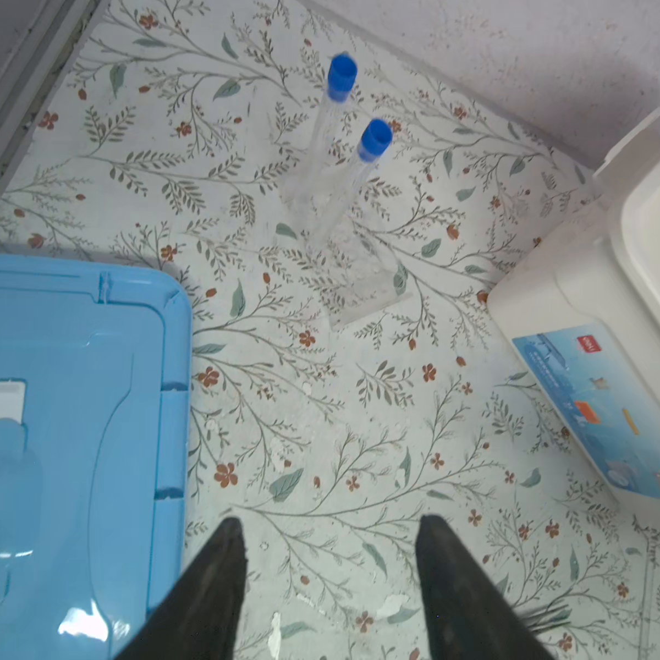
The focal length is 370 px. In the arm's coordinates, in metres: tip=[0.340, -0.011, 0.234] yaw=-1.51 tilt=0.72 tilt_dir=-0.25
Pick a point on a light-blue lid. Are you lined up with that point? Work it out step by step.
Light-blue lid: pixel (14, 530)
Where the gripper would land if it went straight down: (261, 452)
Gap right in the image ≈ -0.164 m
Gap up in the image ≈ -0.043 m
Image right, in the arm's axes = (cos(yaw), sin(yaw)) = (cos(-1.51), sin(-1.51)) = (0.061, -0.998)
Image up, in the arm's axes = (-sin(yaw), cos(yaw)) = (0.998, 0.061)
Move = gap right * image right + gap up * image up = -0.164 * (0.061, -0.998) + (-0.043) * (0.998, 0.061) = (-0.053, 0.161) m
Target = tip + move = (0.340, -0.011) + (-0.053, 0.161) = (0.287, 0.150) m
Length of the move = sqrt((-0.053)^2 + 0.161^2) = 0.169 m
Lined up (within 0.02 m)? 0.169 >= 0.02, so no
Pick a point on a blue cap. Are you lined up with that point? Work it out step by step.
Blue cap: pixel (344, 67)
Where the gripper would land if it went straight down: (261, 452)
Gap right in the image ≈ 0.025 m
Gap up in the image ≈ 0.206 m
Image right, in the arm's axes = (cos(yaw), sin(yaw)) = (cos(-1.51), sin(-1.51)) = (0.061, -0.998)
Image up, in the arm's axes = (-sin(yaw), cos(yaw)) = (0.998, 0.061)
Move = gap right * image right + gap up * image up = 0.025 * (0.061, -0.998) + 0.206 * (0.998, 0.061) = (0.207, -0.012) m
Target = tip + move = (0.340, -0.011) + (0.207, -0.012) = (0.547, -0.023) m
Length of the move = sqrt(0.207^2 + (-0.012)^2) = 0.207 m
Lined up (within 0.02 m)? 0.207 >= 0.02, so no
